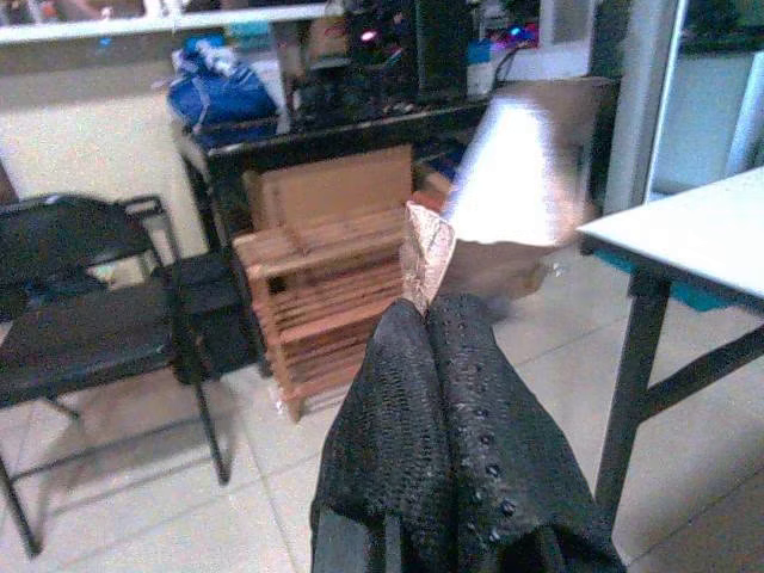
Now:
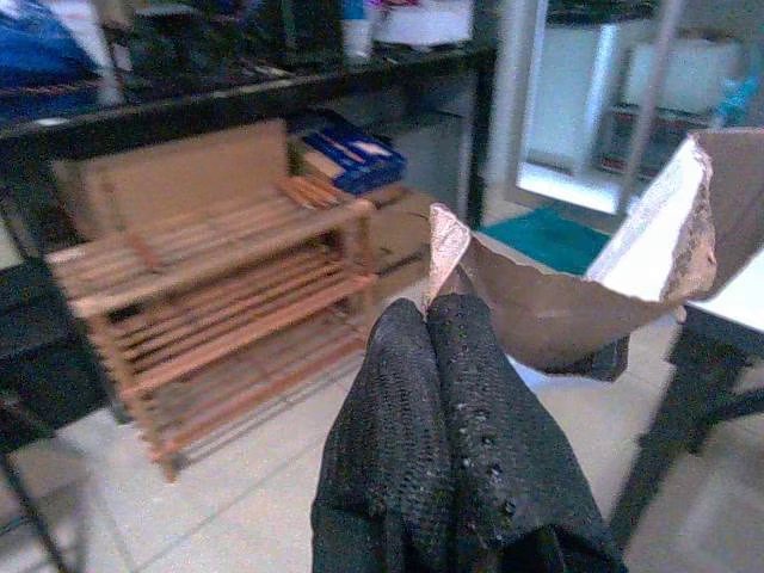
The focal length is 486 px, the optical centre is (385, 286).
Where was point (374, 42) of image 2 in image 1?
[496, 81]
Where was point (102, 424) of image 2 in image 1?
[251, 376]
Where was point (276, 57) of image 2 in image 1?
[410, 96]
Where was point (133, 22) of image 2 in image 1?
[306, 74]
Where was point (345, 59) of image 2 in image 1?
[468, 96]
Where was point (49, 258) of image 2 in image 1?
[234, 240]
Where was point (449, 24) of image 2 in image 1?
[568, 62]
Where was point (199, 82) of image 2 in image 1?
[349, 116]
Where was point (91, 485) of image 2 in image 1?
[240, 416]
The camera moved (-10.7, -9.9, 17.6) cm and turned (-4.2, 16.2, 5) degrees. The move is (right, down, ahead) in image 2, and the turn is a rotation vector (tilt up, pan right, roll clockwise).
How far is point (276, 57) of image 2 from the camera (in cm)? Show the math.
Match in image 1: (410, 96)
Lens distortion: small
Corrected for the turn = (410, 96) rotated by (4.2, -16.2, -5) degrees = (249, 51)
Shift in x = 249 − 276 = -27 px
Pixels from centre = 249 − 385 = -136 px
Depth = (focal length × move right − pixels from centre × move ahead) / shift = (486 × (-10.7) − (-136) × 17.6) / (-27) = (-5200.2 − (-2393.6)) / (-27) = -2806.6 / (-27) = 103.9 cm
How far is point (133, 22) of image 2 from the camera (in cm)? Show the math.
Match in image 1: (306, 74)
Lens distortion: small
Corrected for the turn = (306, 74) rotated by (4.2, -16.2, -5) degrees = (124, 21)
Shift in x = 124 − 133 = -9 px, too small to triangulate
Estimated depth ≈ 96.0 cm
